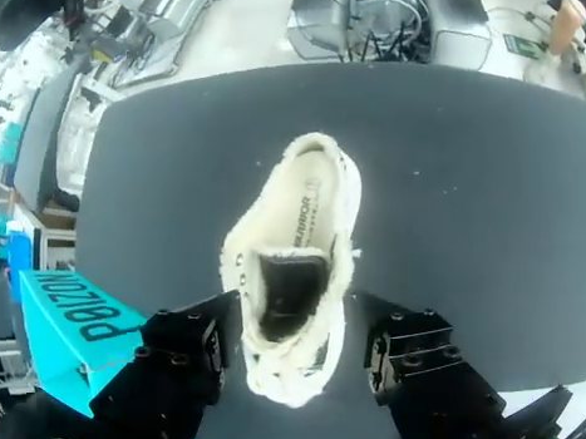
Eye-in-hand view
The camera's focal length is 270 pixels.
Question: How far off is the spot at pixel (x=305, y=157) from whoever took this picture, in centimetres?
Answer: That's 23.4 centimetres.

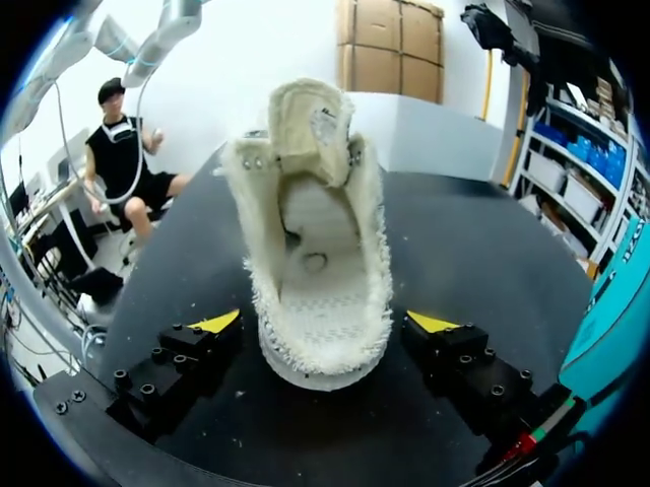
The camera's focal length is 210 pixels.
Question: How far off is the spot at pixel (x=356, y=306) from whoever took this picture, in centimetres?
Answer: That's 13.3 centimetres.

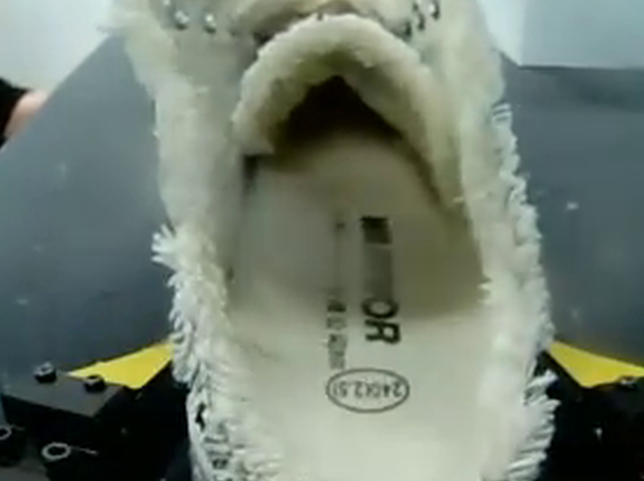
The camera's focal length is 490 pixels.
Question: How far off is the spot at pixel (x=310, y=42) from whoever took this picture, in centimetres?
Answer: That's 11.3 centimetres.

